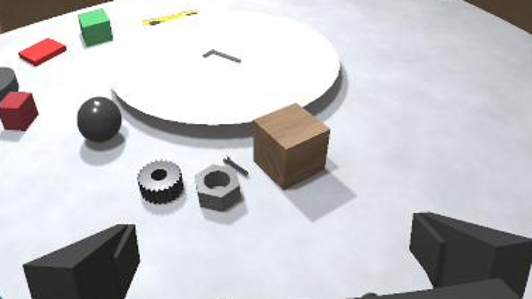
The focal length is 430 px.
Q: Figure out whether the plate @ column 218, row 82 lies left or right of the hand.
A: left
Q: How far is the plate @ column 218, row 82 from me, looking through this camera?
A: 46.1 centimetres
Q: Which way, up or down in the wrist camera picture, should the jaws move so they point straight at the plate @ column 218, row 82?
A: up
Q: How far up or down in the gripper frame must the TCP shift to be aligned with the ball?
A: up: 0.4 centimetres
